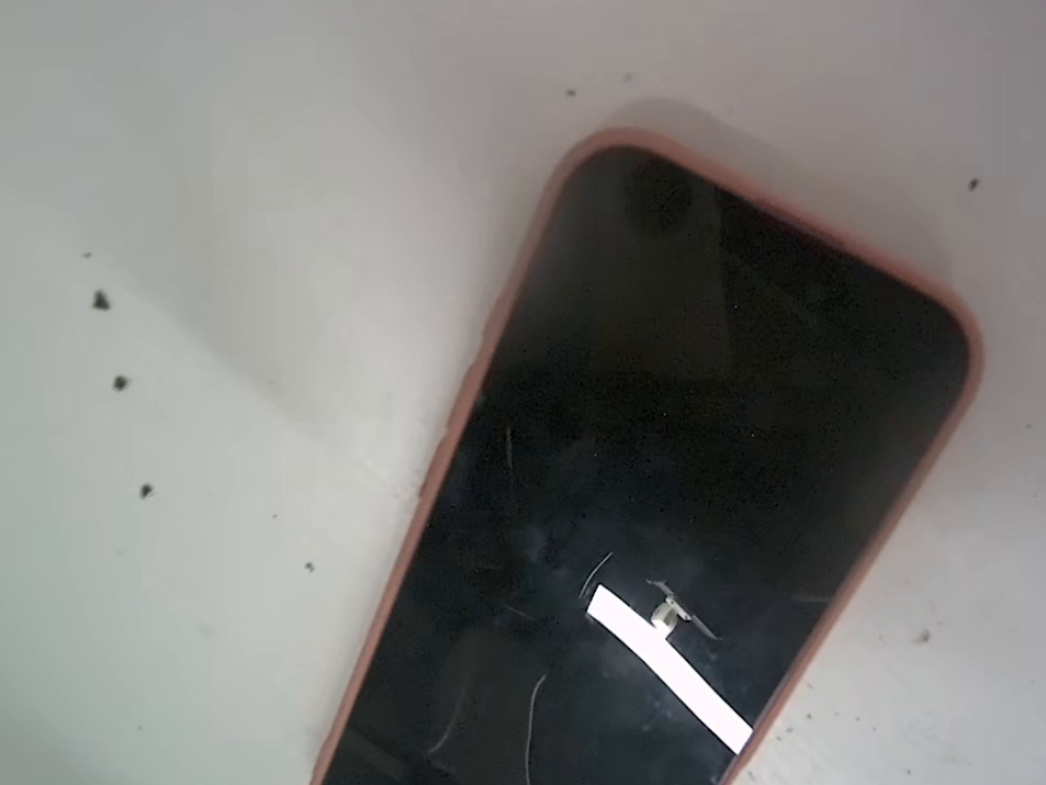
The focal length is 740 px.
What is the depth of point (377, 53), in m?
0.120
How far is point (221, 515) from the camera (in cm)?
14.5
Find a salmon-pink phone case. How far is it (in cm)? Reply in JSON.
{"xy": [969, 354], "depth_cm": 11.4}
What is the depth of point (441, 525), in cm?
13.0
